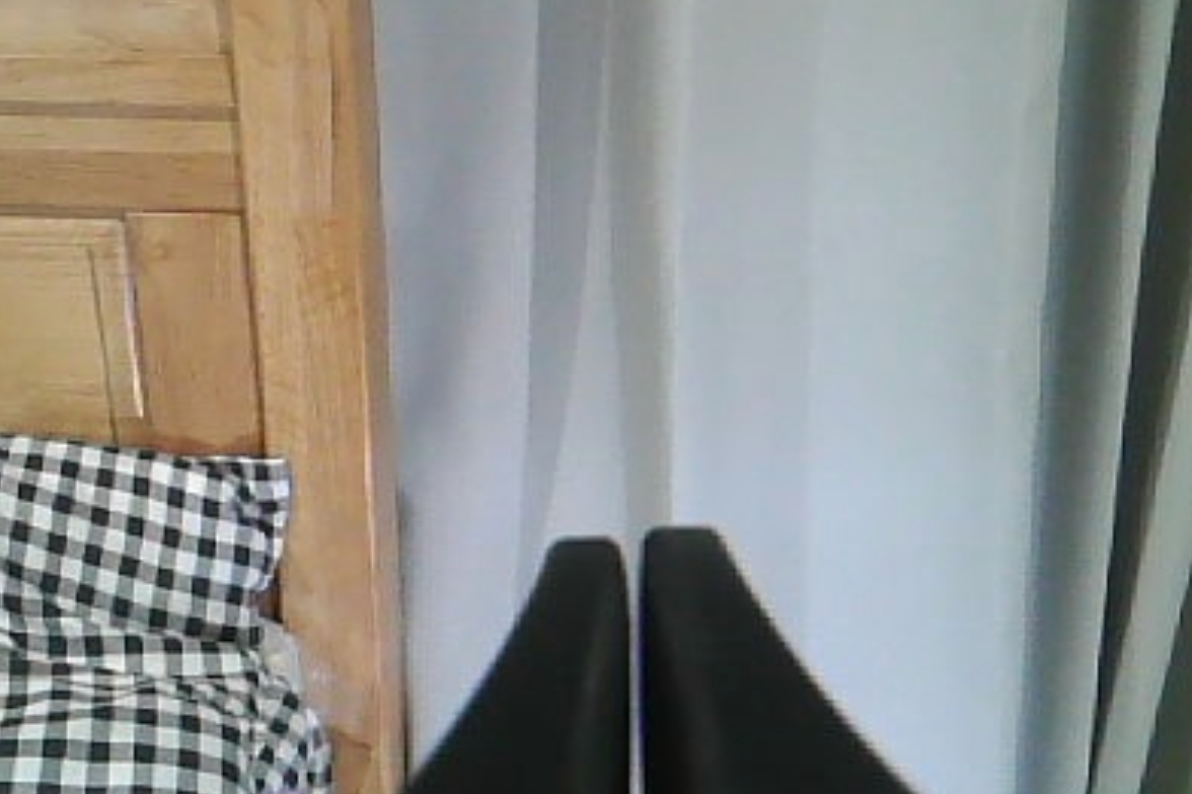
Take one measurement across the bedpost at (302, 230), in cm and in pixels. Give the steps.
Actual span: about 7.0 cm
Edges: (248, 234), (379, 226)
Apparent span = sqrt((379 - 248)^2 + (234 - 226)^2) = 131 px
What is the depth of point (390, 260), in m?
0.93
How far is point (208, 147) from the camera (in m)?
0.79
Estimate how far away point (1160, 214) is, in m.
1.02
